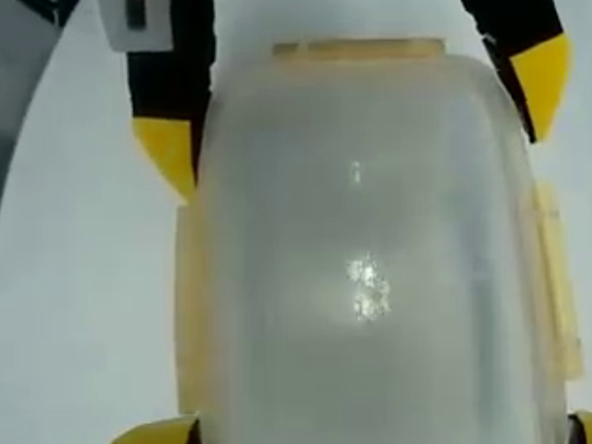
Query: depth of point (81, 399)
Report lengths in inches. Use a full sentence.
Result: From where the picture was taken, point (81, 399) is about 6.9in away.
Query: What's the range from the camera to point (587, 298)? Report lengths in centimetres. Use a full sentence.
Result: The depth of point (587, 298) is 15.6cm.
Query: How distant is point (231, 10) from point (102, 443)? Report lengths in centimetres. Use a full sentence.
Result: Measured point to point, point (102, 443) and point (231, 10) are 27.1cm apart.
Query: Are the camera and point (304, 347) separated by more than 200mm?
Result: No
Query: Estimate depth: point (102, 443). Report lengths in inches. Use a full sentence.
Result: Relative to the camera, point (102, 443) sits at a depth of 6.6in.
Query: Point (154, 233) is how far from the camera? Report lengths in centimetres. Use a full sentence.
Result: The distance between the lens and point (154, 233) is 19.7cm.
